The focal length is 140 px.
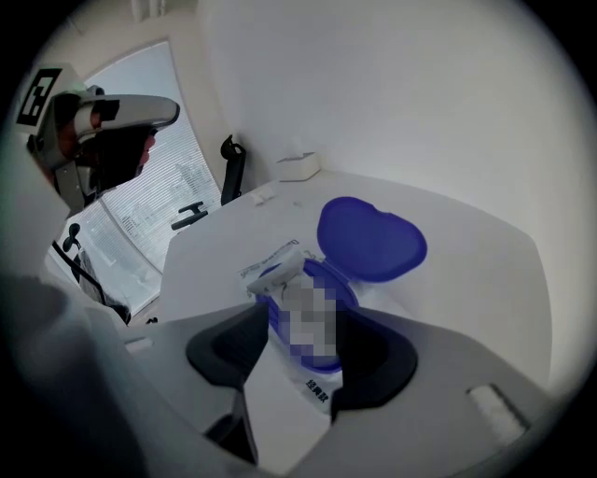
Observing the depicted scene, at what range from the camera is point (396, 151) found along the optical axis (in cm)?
28.0

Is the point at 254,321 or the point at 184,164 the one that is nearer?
the point at 254,321

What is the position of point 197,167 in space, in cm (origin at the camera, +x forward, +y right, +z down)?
(124.7, -115.2, -75.1)

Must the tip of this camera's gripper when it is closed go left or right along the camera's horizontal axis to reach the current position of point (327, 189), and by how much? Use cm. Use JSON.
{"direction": "right", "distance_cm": 7.7}

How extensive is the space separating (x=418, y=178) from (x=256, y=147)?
84.7 cm

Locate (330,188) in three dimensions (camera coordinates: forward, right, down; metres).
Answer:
(0.371, 0.078, -0.131)

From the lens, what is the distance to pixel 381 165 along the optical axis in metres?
0.34

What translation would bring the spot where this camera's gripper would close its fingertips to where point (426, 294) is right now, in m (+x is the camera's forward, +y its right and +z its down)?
(0.017, 0.150, 0.014)

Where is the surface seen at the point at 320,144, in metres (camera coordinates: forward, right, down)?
(0.442, 0.064, -0.322)

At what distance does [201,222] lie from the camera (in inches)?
15.07

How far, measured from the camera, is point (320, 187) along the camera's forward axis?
38.7 centimetres

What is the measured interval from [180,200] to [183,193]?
78mm

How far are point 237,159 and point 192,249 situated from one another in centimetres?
77.6

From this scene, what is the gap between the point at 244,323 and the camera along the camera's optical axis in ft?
0.22

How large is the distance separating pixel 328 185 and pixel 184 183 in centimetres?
164.2

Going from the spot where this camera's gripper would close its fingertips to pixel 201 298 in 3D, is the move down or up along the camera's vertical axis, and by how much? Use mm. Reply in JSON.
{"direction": "down", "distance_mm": 45}

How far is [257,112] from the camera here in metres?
0.56

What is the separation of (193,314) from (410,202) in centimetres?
44.8

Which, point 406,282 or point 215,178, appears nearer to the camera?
point 406,282

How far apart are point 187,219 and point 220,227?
0.48 meters

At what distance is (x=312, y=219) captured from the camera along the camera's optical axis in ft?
0.90

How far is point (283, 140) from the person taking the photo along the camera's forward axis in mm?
564

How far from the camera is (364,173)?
1.284 ft

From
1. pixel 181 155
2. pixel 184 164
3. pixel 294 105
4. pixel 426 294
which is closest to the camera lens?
pixel 426 294

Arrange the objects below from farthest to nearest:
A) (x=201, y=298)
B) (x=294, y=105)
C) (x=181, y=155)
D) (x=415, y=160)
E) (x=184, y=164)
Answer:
(x=184, y=164), (x=181, y=155), (x=294, y=105), (x=415, y=160), (x=201, y=298)

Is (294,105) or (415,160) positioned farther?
(294,105)

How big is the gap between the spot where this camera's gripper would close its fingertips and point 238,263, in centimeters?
15.4
